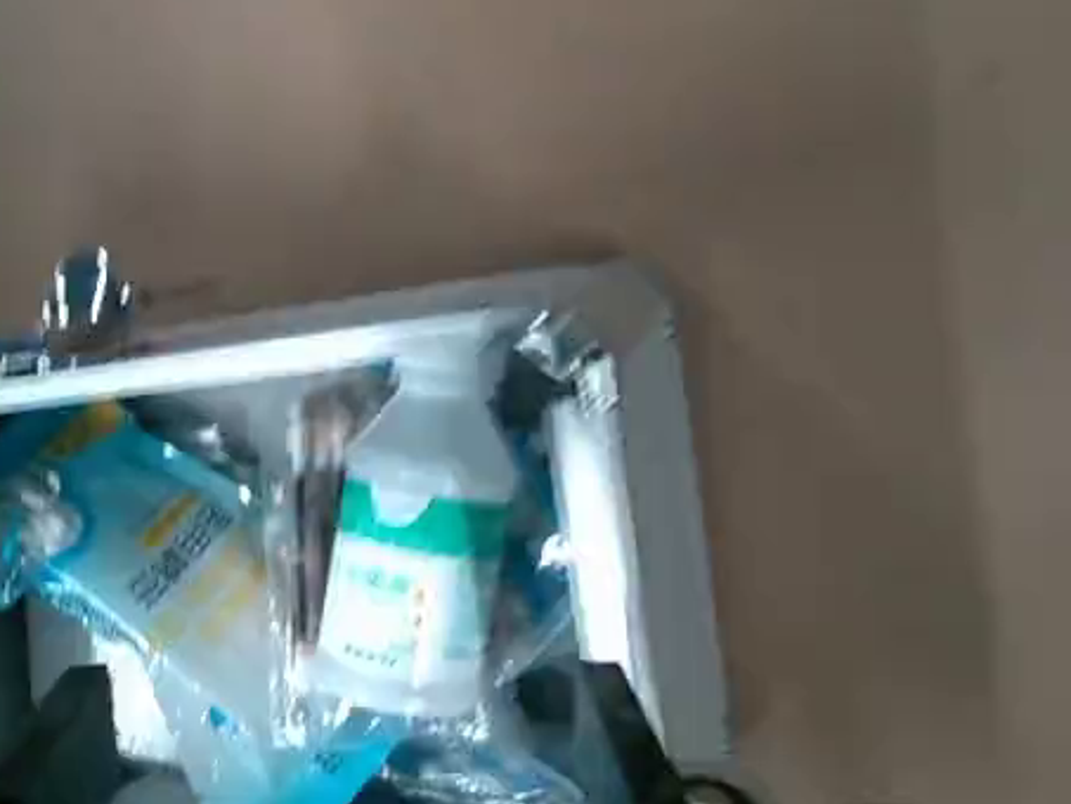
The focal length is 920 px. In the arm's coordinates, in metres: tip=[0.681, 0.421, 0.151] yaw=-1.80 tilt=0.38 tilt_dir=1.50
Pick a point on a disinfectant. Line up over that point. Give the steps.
Disinfectant: pixel (410, 566)
Where the gripper would land: (482, 533)
Gap right in the image: about -0.015 m
Gap up in the image: about -0.007 m
Image right, in the arm's axes = (cos(yaw), sin(yaw)) = (cos(-1.80), sin(-1.80)) = (-0.227, -0.974)
Image up, in the arm's axes = (-sin(yaw), cos(yaw)) = (0.974, -0.227)
Move = gap right * image right + gap up * image up = -0.015 * (-0.227, -0.974) + (-0.007) * (0.974, -0.227) = (-0.003, 0.016) m
Target = tip + move = (0.681, 0.421) + (-0.003, 0.016) = (0.678, 0.437) m
Distance to move = sqrt((-0.003)^2 + 0.016^2) = 0.016 m
Lined up already (within 0.02 m)? 0.016 < 0.02, so yes
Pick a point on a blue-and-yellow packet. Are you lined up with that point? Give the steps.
Blue-and-yellow packet: pixel (126, 542)
Where the gripper would land: (482, 533)
Gap right in the image: about -0.122 m
Gap up in the image: about -0.025 m
Image right, in the arm's axes = (cos(yaw), sin(yaw)) = (cos(-1.80), sin(-1.80)) = (-0.227, -0.974)
Image up, in the arm's axes = (-sin(yaw), cos(yaw)) = (0.974, -0.227)
Move = gap right * image right + gap up * image up = -0.122 * (-0.227, -0.974) + (-0.025) * (0.974, -0.227) = (0.003, 0.125) m
Target = tip + move = (0.681, 0.421) + (0.003, 0.125) = (0.684, 0.546) m
Distance to move = sqrt(0.003^2 + 0.125^2) = 0.125 m
Lined up (within 0.02 m)? 0.125 >= 0.02, so no
